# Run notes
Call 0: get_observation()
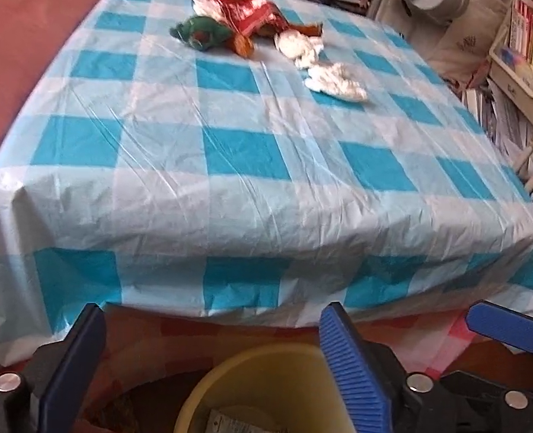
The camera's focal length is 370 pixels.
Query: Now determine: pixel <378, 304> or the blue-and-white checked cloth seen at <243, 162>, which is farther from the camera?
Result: pixel <378, 304>
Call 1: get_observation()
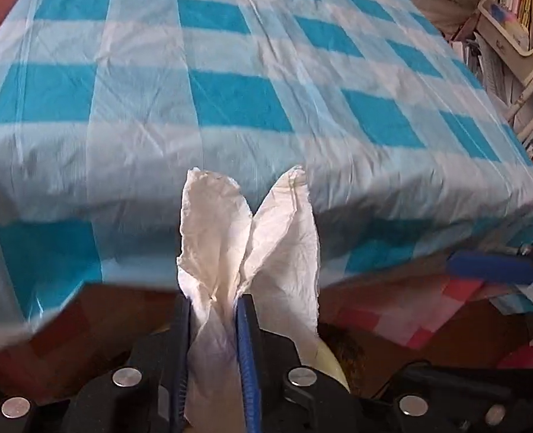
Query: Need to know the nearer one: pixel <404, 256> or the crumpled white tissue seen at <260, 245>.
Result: crumpled white tissue seen at <260, 245>
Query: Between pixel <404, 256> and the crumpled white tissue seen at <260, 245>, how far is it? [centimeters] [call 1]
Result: 17.5
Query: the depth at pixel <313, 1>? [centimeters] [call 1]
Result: 34.8
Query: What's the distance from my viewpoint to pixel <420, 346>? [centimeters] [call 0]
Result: 41.3
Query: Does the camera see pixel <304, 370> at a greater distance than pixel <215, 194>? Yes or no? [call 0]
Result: Yes.
